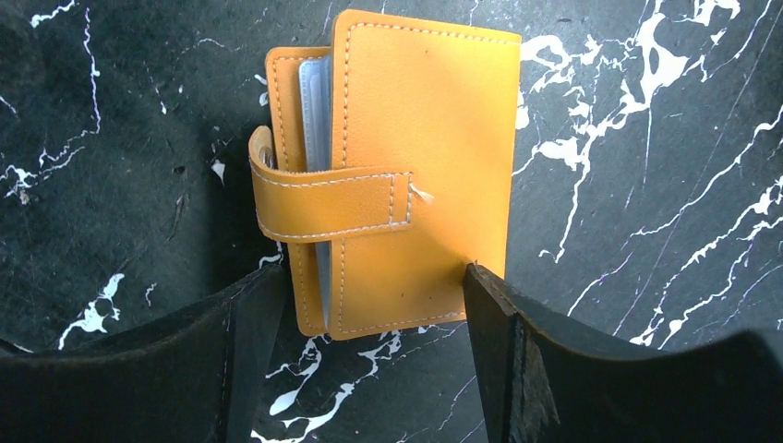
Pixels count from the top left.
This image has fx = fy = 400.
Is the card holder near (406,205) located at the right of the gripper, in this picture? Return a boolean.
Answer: true
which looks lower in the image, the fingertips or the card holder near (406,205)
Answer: the fingertips
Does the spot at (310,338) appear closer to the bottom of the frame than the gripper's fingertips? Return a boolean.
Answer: true
